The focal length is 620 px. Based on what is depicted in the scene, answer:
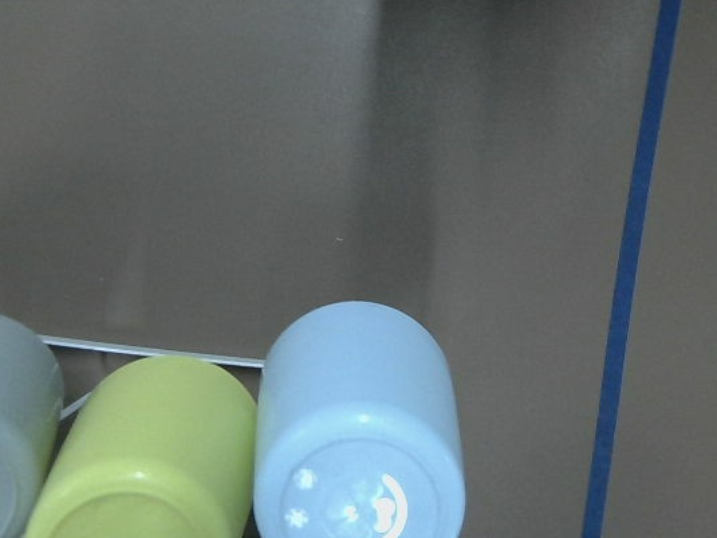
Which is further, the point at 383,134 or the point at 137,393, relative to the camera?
the point at 383,134

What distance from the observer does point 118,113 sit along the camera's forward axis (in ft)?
1.071

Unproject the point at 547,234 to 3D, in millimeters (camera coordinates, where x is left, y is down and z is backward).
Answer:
(-98, -18, -325)

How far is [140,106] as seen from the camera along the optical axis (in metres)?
0.326

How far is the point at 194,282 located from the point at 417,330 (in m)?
0.158

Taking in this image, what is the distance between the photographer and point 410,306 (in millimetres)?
327

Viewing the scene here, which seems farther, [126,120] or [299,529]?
[126,120]

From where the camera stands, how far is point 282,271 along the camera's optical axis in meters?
0.327

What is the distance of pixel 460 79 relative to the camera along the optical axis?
1.064ft

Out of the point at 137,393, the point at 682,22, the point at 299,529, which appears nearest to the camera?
the point at 299,529

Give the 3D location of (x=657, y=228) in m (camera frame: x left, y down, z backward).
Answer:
(-0.155, -0.021, -0.324)

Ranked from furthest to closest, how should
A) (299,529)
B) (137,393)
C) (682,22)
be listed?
1. (682,22)
2. (137,393)
3. (299,529)

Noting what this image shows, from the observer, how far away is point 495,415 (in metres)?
0.327

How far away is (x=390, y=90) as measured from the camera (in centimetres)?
32.5

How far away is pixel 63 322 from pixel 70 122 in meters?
0.107

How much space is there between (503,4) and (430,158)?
0.088 m

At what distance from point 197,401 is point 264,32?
209mm

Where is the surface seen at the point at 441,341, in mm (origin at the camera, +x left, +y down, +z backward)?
(-44, 38, -328)

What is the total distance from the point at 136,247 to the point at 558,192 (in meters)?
0.224

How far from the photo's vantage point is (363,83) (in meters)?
0.325

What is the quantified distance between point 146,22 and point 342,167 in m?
0.129

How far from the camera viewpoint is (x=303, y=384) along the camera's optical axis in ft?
0.601

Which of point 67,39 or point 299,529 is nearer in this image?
point 299,529
